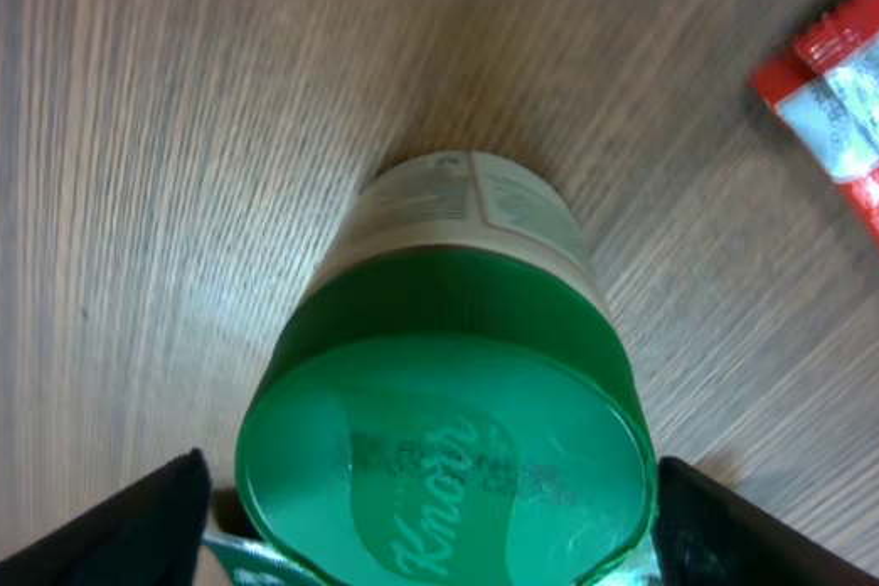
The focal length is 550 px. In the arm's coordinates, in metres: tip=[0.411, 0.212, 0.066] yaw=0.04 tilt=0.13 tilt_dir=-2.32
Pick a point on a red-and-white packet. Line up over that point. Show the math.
Red-and-white packet: at (866, 90)
Going straight down, the gripper lands at: (428, 481)
Error right in the image: about 0.090 m
Error up in the image: about 0.054 m
Image right, in the arm's axes = (cos(yaw), sin(yaw)) = (cos(0.04), sin(0.04)) = (0.999, 0.040)
Image up, in the arm's axes = (-sin(yaw), cos(yaw)) = (-0.040, 0.999)
Move = error right * image right + error up * image up = 0.090 * (0.999, 0.040) + 0.054 * (-0.040, 0.999) = (0.088, 0.058) m
Goal = tip + move = (0.411, 0.212) + (0.088, 0.058) = (0.499, 0.270) m
Length of the move = sqrt(0.088^2 + 0.058^2) = 0.105 m
Lined up before moving (within 0.02 m)? 0.105 >= 0.02, so no
